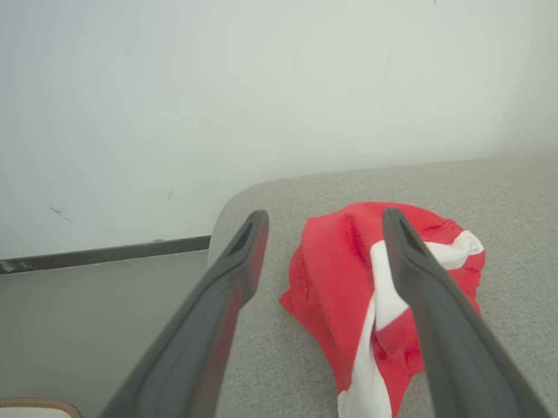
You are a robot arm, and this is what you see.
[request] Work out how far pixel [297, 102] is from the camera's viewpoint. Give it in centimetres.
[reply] 63.4
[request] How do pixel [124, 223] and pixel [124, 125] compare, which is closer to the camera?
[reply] pixel [124, 125]
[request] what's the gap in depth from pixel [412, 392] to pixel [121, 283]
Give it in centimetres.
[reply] 66.1
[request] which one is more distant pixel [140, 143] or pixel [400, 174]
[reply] pixel [140, 143]
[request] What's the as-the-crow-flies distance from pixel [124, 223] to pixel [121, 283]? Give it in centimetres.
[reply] 18.7
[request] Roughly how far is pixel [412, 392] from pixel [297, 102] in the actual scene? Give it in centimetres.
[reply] 57.5
